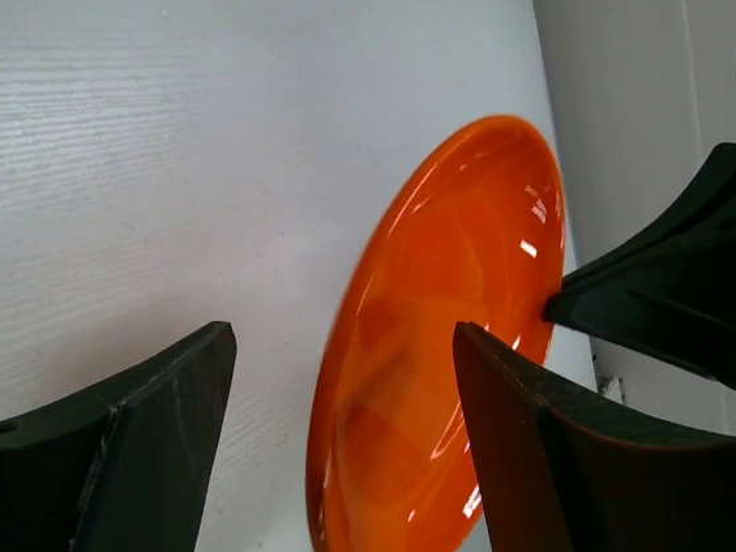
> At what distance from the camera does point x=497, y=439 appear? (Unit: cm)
I'd estimate 10.2 centimeters.
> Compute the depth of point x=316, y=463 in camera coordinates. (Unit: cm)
Its depth is about 11.7 centimeters.
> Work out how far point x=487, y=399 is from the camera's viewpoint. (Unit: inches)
Its depth is about 4.3 inches.
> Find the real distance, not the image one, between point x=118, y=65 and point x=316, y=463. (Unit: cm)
Somewhere around 20.1 centimeters.
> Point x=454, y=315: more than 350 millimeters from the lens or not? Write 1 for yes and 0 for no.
0
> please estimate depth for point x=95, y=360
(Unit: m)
Close to 0.212 meters.
